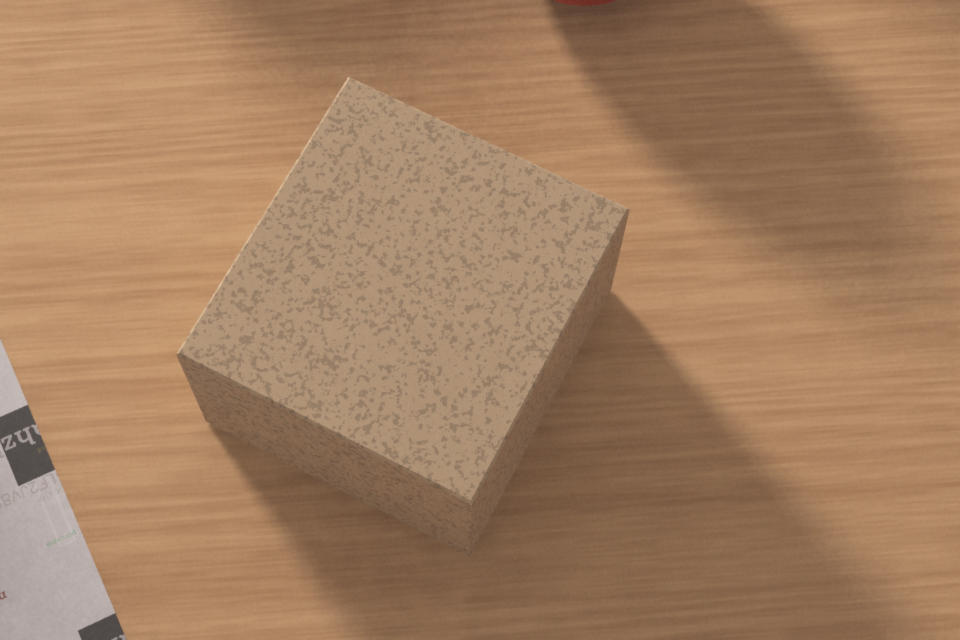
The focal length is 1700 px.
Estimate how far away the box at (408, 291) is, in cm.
55.6
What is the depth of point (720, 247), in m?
0.60
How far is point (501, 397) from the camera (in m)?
0.51
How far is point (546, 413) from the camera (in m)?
0.58
